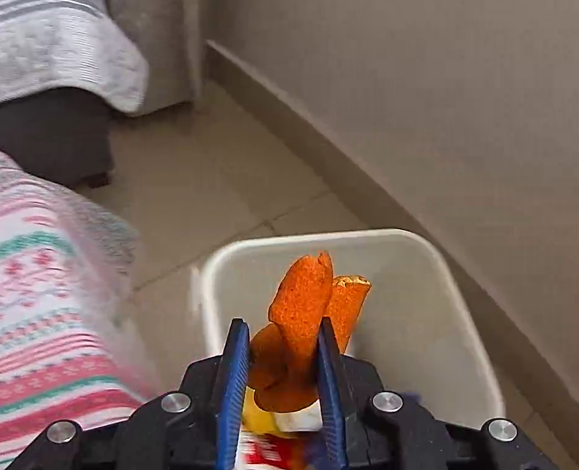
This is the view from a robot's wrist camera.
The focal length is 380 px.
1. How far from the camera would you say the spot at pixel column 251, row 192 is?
0.708 metres
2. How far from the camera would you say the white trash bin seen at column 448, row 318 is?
0.323 metres
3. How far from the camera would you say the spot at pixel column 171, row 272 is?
0.576 metres
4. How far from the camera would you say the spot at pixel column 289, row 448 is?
0.395 metres
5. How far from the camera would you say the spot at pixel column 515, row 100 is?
0.410 metres
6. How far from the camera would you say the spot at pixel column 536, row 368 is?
0.521 metres
